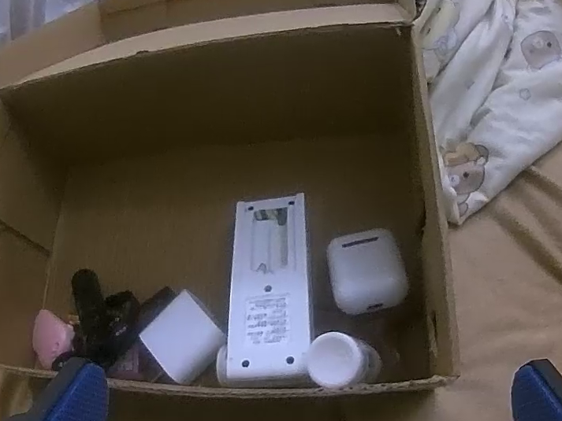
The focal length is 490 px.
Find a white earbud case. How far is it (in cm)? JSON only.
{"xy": [366, 271], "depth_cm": 26.4}
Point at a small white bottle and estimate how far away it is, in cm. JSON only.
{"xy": [341, 360], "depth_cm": 21.6}
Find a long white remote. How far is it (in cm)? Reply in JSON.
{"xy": [270, 287], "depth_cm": 26.1}
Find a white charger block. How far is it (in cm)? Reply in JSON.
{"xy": [180, 338], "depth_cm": 26.8}
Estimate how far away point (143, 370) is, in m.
0.28
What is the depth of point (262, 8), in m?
0.40
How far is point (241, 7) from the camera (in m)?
0.40
